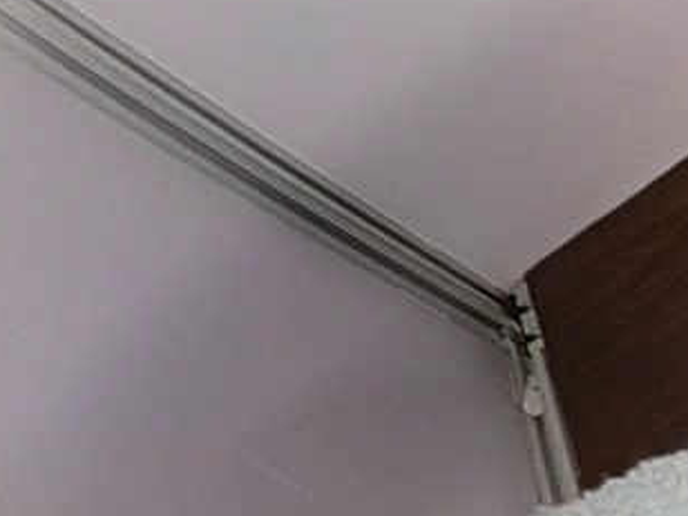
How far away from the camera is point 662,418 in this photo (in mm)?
443

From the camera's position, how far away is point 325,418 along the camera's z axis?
0.444 meters

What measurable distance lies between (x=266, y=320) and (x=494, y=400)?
0.728 ft

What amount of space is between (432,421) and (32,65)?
1.147 ft

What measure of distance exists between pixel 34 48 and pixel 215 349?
8.32 inches

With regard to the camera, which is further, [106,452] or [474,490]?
[474,490]

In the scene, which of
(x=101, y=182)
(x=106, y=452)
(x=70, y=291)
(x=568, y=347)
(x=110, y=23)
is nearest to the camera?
(x=106, y=452)

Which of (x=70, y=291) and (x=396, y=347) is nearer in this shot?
(x=70, y=291)

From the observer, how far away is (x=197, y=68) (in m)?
0.474

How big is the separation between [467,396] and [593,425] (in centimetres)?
10.9

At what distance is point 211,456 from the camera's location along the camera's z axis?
36.8 centimetres

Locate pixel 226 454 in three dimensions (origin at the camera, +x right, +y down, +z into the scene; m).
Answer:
(-0.062, 0.100, 0.376)

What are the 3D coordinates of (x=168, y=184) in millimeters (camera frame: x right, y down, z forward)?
(-109, -44, 456)

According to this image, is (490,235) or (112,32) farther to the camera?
(490,235)

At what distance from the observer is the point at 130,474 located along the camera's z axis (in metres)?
0.329

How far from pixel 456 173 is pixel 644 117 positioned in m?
0.143

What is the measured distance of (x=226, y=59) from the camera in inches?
18.55

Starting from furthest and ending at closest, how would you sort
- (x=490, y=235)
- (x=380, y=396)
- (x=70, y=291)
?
(x=490, y=235)
(x=380, y=396)
(x=70, y=291)

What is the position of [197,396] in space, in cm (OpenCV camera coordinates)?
(-7.7, 7.2, 38.4)

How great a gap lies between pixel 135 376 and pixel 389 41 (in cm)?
25.5

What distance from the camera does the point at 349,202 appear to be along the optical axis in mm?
548

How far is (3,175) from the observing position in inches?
14.38

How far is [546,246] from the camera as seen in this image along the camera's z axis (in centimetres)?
59.4
